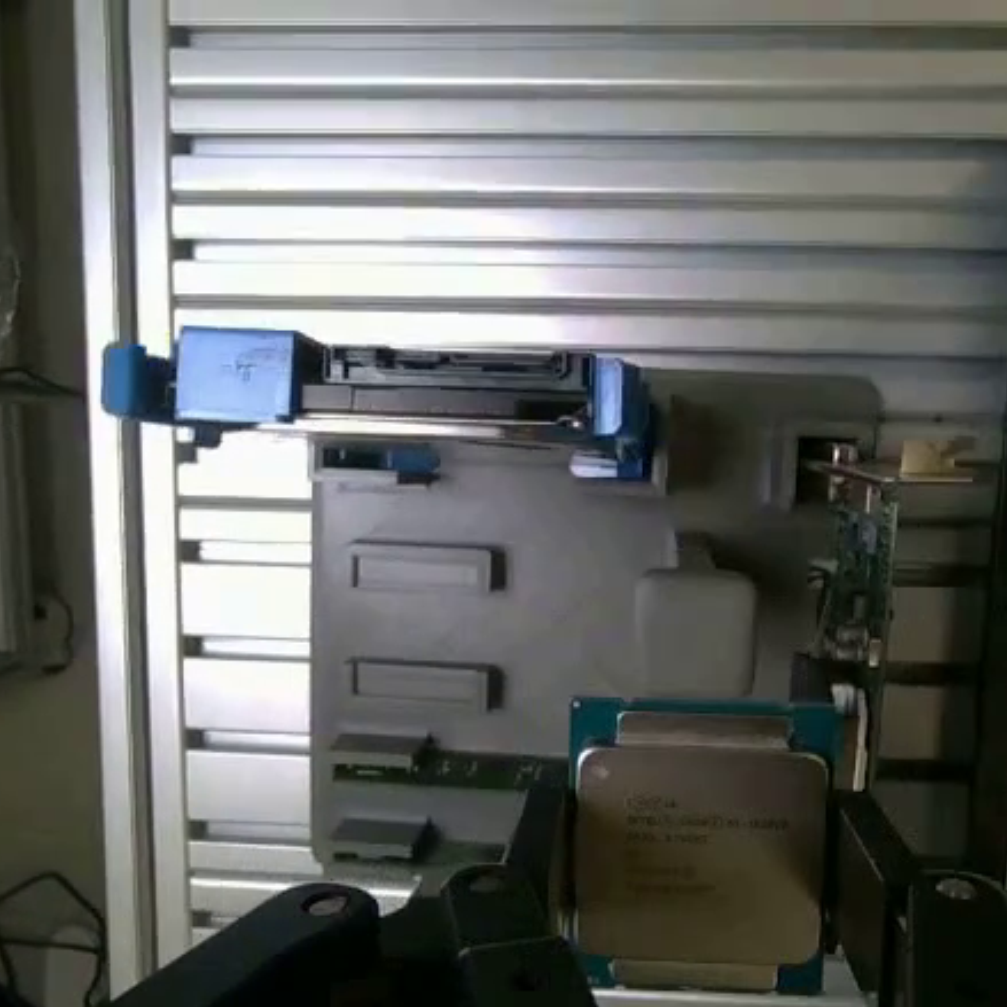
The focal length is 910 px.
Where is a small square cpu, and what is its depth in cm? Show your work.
Location: (703, 797)
Endpoints: (693, 988), (705, 703)
Apparent size = sqrt((705 - 693)^2 + (988 - 703)^2) = 285 px
Real size ≈ 4.2 cm
Depth = focal length * real size / apparent size = 910 * 4.2 / 285 = 13.4 cm
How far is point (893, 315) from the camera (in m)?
0.339
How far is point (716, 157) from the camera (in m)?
0.337
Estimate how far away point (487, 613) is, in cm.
35.3
